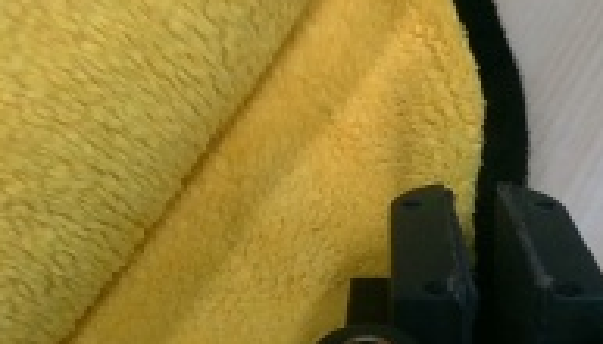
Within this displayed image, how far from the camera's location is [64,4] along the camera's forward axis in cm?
9.1

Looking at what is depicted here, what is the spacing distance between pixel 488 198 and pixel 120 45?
0.055 metres

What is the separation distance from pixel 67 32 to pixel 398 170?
0.163ft

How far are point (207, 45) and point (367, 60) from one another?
3.6cm

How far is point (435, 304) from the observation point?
7.2 cm

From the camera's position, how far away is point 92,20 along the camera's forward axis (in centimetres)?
9.1

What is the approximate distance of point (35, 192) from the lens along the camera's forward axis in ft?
0.282

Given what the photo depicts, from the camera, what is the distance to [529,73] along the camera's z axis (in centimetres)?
14.1

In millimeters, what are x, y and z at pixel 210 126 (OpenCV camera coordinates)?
(-13, -6, 102)

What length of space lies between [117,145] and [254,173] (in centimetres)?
2.2

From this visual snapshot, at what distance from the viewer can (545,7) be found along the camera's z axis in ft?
0.494

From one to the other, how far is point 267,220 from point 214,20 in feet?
0.096

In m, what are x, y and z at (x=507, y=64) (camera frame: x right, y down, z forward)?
(0.037, -0.019, 0.117)

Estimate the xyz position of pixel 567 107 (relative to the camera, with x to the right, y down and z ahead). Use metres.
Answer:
(0.056, -0.014, 0.136)

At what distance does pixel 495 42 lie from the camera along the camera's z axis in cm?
12.0

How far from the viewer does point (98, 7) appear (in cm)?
9.2

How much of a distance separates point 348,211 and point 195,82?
2.8cm

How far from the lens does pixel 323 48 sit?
0.408 ft
